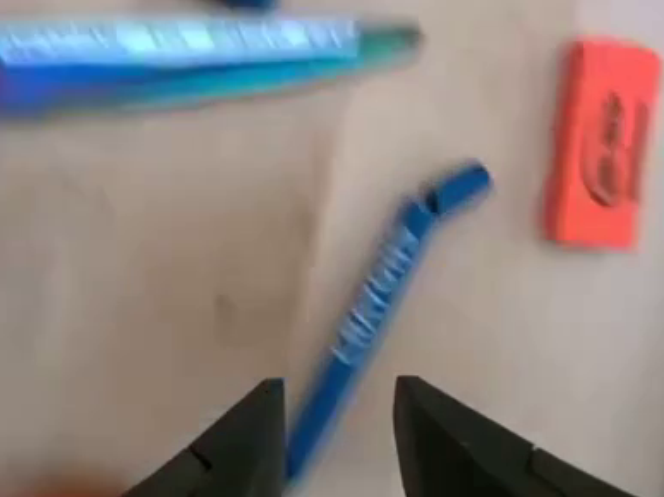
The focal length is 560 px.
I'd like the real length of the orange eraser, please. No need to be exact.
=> 2 inches
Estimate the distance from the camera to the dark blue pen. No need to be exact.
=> 5 inches
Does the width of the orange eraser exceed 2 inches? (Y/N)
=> N
